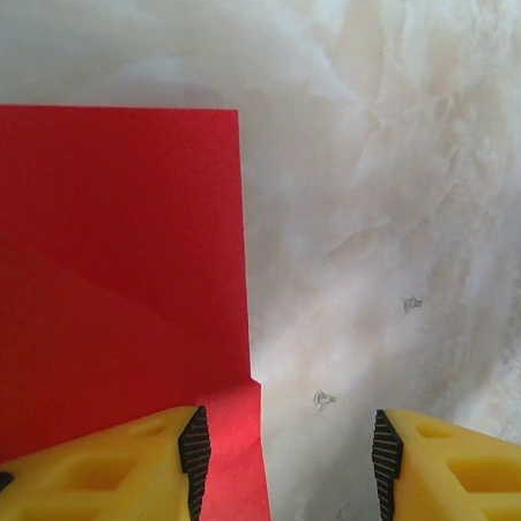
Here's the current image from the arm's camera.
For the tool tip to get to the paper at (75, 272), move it 3 cm to the left, 4 cm up and 1 cm back.
